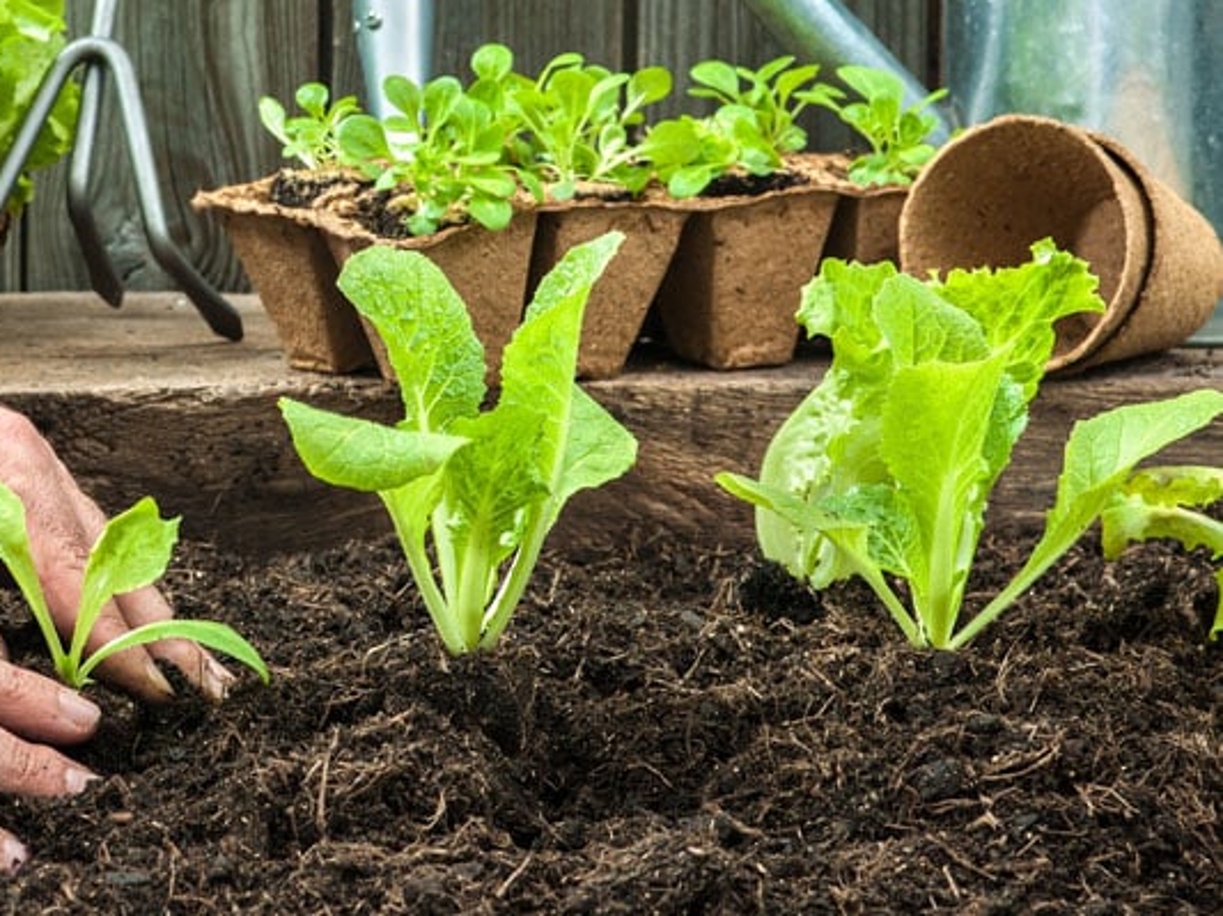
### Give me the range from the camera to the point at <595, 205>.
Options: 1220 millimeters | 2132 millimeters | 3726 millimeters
1220 millimeters

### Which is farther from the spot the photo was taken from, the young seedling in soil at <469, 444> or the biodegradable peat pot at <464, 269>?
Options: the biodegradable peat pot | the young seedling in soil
the biodegradable peat pot

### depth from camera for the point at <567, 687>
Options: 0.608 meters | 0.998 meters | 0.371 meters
0.998 meters

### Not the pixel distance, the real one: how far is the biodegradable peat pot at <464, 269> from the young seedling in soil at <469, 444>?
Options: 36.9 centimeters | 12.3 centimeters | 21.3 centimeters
21.3 centimeters

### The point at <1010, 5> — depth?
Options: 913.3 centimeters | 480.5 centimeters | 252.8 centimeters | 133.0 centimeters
133.0 centimeters

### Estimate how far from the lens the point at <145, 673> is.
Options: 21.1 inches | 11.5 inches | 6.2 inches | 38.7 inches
38.7 inches

